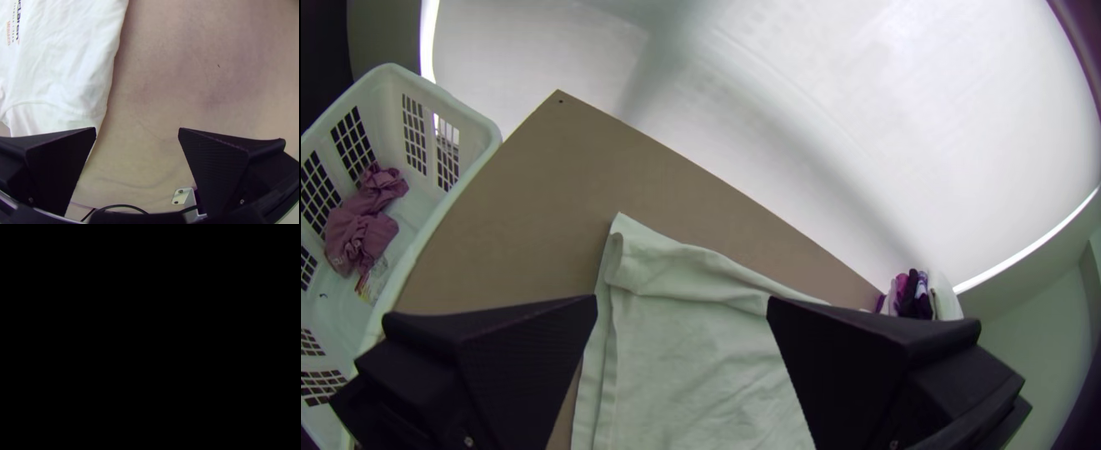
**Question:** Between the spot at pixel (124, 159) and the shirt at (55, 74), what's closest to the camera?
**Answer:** shirt at (55, 74)

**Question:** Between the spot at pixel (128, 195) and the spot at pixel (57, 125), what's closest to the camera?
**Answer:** spot at pixel (57, 125)

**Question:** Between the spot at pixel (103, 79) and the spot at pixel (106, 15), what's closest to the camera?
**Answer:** spot at pixel (106, 15)

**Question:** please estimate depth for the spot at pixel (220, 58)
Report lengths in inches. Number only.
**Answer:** 4.7

